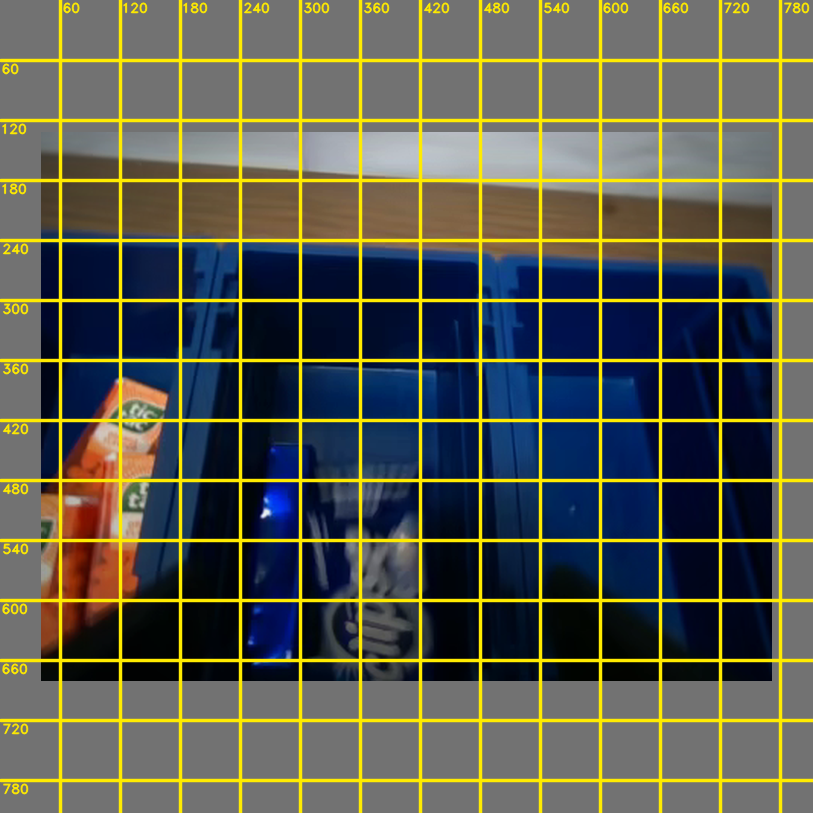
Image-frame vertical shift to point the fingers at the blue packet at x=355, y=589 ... down
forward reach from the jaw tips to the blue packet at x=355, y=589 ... 6 cm
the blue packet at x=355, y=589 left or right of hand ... left
